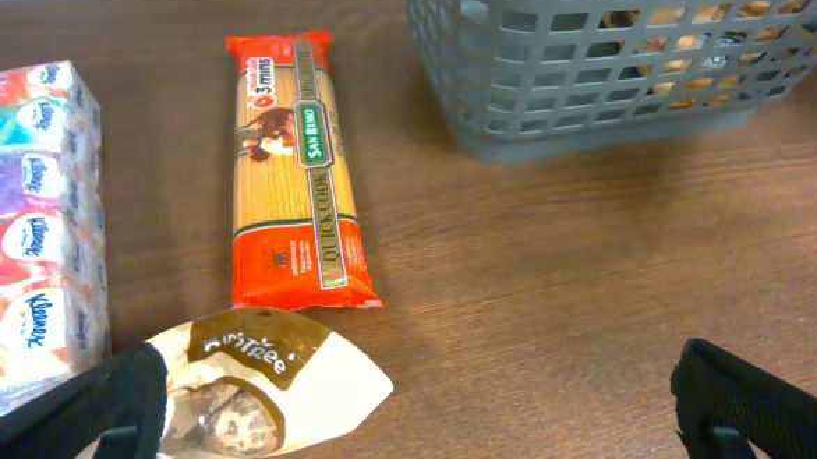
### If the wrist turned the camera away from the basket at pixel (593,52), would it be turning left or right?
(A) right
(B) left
B

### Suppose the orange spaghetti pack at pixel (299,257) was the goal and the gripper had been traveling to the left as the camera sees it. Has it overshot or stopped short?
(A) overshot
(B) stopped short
B

